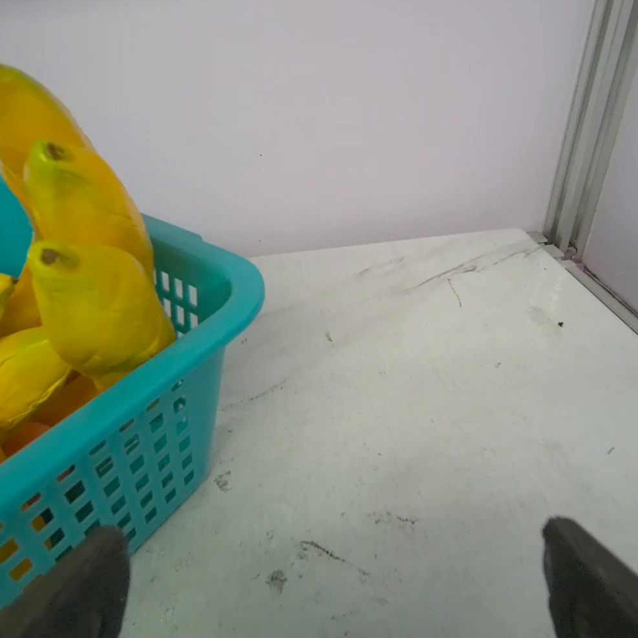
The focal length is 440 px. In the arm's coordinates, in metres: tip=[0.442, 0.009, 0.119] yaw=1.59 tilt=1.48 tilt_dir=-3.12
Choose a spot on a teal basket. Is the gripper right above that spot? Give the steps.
Teal basket: pixel (114, 467)
Spot straight below the gripper: below the image
Gap right in the image: about -0.075 m
Gap up in the image: about 0.047 m
Image right, in the arm's axes = (cos(yaw), sin(yaw)) = (cos(1.59), sin(1.59)) = (-0.019, 1.000)
Image up, in the arm's axes = (-sin(yaw), cos(yaw)) = (-1.000, -0.019)
Move = gap right * image right + gap up * image up = -0.075 * (-0.019, 1.000) + 0.047 * (-1.000, -0.019) = (-0.046, -0.076) m
New position = tip + move = (0.442, 0.009) + (-0.046, -0.076) = (0.396, -0.067) m
Distance to move = sqrt((-0.046)^2 + (-0.076)^2) = 0.089 m
Lined up (within 0.02 m)? 0.089 >= 0.02, so no
